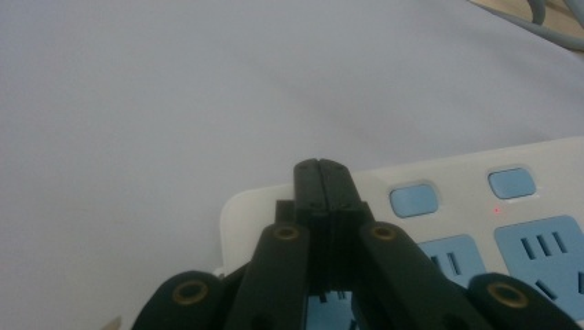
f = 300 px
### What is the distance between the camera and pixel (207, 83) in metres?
0.168 m

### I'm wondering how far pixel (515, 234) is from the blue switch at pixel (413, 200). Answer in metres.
0.039 m

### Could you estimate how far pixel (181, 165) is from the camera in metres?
0.150 m

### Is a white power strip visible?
yes

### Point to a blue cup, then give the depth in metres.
not found

